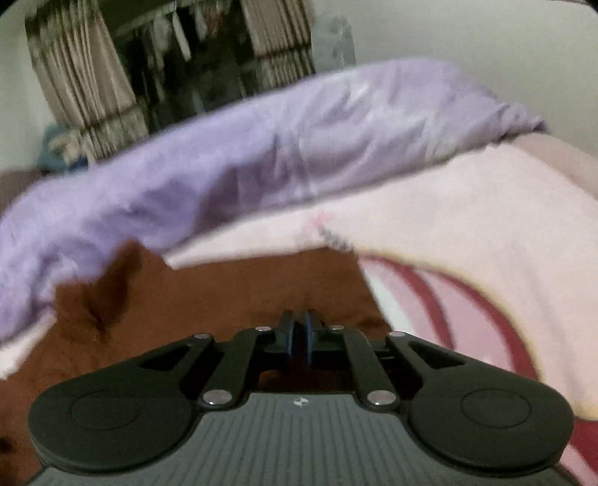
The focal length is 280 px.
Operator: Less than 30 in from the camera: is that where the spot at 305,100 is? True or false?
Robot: true
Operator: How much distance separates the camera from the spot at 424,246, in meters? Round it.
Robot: approximately 0.24 m
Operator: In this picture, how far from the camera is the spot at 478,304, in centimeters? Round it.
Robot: approximately 18 cm
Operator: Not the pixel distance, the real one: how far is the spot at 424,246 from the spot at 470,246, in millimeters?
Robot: approximately 46 mm
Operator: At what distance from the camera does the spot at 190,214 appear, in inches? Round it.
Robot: approximately 14 in
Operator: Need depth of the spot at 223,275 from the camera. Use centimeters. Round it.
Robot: approximately 25 cm
